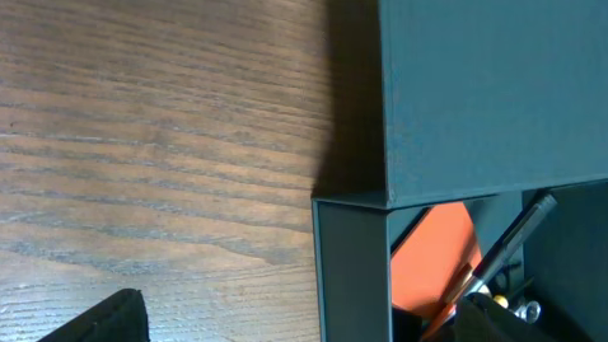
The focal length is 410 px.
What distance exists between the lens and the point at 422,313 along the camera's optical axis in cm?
29.2

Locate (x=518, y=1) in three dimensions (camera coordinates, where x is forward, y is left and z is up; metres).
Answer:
(0.216, -0.113, 0.089)

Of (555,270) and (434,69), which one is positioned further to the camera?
(555,270)

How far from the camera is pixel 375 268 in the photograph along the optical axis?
8.47 inches

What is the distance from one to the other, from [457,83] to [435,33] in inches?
1.04

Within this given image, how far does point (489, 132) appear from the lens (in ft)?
0.691

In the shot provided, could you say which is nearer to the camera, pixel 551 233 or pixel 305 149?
pixel 305 149

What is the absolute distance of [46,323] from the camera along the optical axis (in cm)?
20.2

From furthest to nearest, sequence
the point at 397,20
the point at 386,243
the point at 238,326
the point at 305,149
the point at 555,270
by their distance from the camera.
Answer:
the point at 555,270
the point at 305,149
the point at 238,326
the point at 386,243
the point at 397,20

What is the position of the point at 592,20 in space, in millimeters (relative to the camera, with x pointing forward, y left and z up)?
(239, -169, 88)

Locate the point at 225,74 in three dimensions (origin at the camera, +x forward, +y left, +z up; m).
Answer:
(0.243, 0.046, 0.057)

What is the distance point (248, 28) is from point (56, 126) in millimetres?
119

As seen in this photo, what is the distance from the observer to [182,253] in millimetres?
231

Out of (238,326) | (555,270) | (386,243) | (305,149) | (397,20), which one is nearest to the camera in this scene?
(397,20)

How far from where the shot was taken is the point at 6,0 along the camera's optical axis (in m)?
0.195

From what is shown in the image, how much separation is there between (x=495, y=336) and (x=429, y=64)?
14.5 cm

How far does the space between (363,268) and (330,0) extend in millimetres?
175

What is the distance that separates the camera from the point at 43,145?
20.1cm

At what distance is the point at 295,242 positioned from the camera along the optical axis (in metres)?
0.263

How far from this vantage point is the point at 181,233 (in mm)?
231

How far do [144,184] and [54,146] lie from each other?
0.047 m

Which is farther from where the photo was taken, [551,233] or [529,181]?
[551,233]

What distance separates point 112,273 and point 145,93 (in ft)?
0.319
